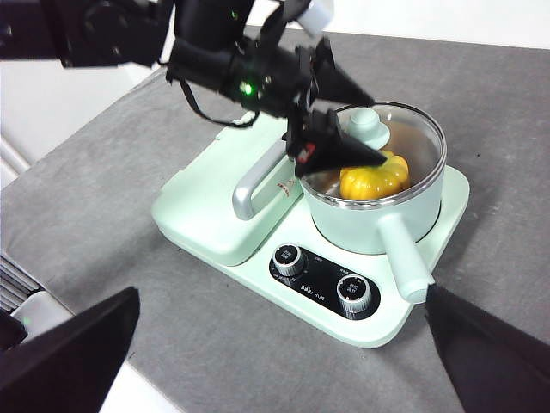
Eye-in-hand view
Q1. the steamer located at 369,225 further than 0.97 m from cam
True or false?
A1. False.

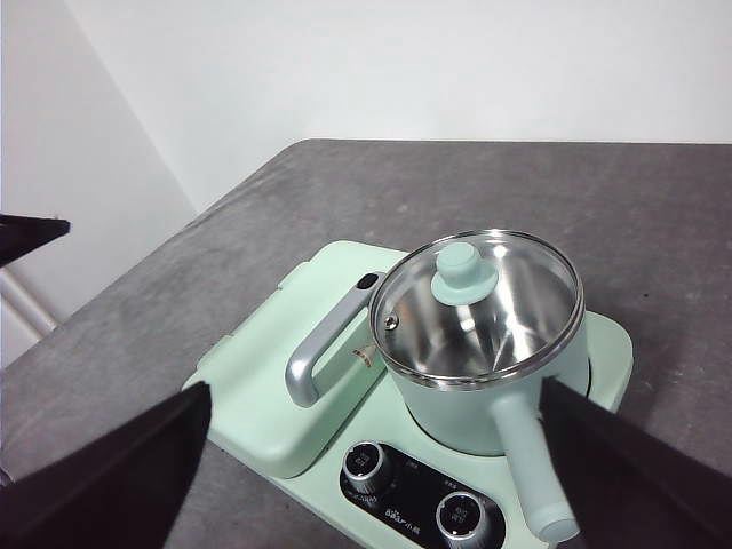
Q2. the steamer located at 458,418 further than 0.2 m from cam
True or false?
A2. True.

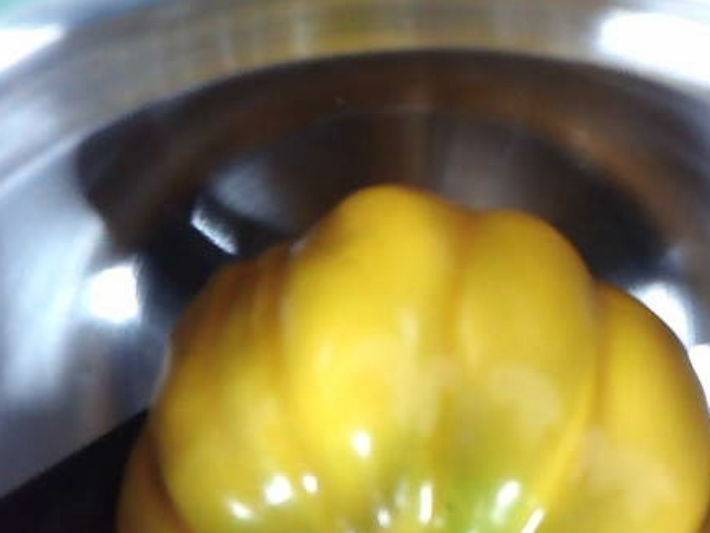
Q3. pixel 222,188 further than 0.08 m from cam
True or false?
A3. True.

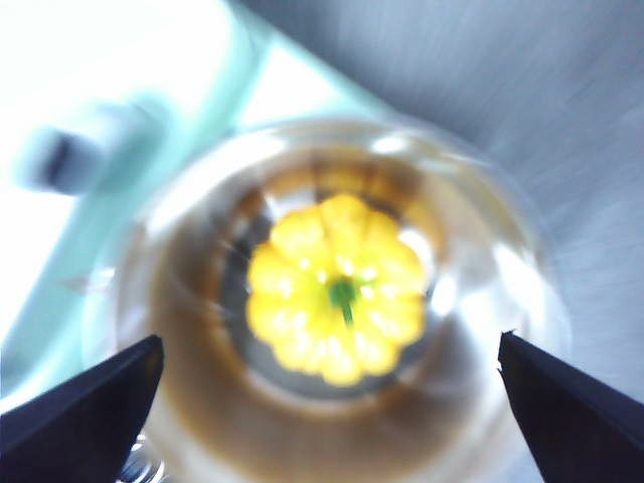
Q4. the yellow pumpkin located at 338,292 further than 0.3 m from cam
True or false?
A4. False.

